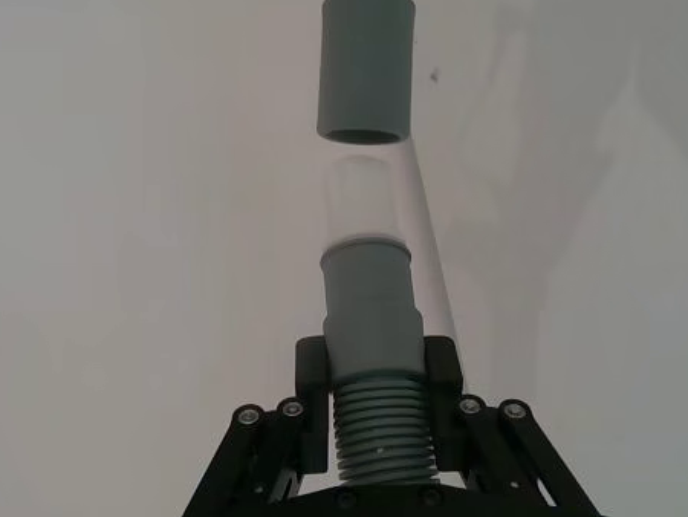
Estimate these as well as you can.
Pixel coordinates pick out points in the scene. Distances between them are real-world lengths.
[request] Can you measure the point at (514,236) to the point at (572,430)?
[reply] 4.4 in
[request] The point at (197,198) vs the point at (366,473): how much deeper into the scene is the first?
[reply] 8.9 in
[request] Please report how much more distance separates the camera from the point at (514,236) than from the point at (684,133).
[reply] 2.4 in
